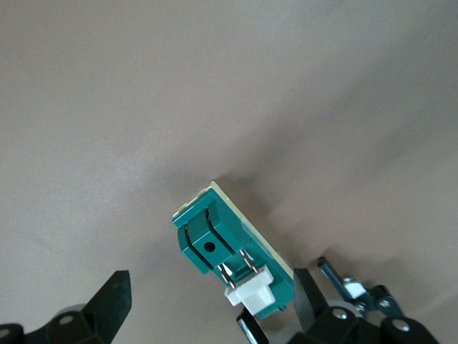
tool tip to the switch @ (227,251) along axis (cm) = 4
